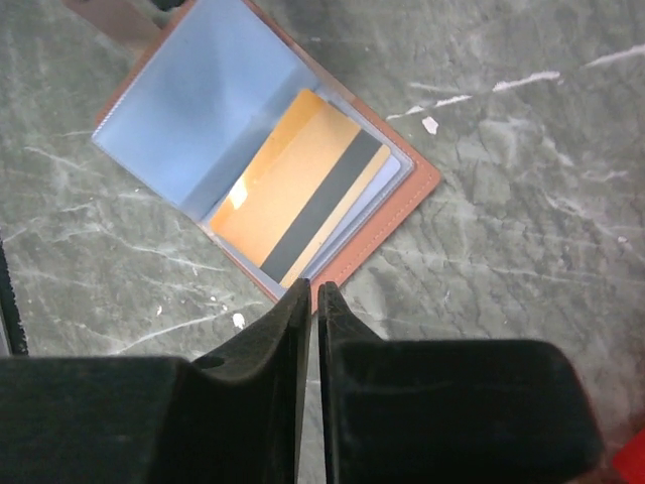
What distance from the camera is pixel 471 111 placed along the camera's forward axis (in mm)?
193

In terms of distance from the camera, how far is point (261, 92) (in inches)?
7.62

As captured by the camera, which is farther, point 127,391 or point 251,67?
point 251,67

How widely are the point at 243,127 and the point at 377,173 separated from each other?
7.1 centimetres

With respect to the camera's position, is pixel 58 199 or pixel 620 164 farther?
pixel 58 199

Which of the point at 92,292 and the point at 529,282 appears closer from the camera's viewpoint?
the point at 529,282

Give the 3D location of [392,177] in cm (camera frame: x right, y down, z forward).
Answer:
(3.0, -2.9, 18.8)

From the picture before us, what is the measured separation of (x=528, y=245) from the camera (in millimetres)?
192

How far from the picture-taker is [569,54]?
18.5cm

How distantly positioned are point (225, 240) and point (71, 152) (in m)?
0.106

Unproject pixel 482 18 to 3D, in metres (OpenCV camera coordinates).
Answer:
(0.074, -0.107, 0.190)

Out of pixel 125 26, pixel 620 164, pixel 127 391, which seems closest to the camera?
pixel 127 391

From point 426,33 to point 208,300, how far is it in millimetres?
178

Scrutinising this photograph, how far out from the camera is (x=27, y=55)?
8.85 inches

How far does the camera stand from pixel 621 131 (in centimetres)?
18.4

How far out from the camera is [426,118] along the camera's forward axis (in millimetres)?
196

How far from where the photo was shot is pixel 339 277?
203 mm

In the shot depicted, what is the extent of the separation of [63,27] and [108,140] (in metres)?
0.093

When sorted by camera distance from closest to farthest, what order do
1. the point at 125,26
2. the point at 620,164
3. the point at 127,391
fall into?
the point at 127,391 → the point at 620,164 → the point at 125,26

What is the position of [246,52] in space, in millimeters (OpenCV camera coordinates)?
(-41, -91, 194)

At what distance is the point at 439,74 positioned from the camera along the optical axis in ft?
0.635

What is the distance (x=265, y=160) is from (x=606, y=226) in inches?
6.57

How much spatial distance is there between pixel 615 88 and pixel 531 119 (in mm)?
39
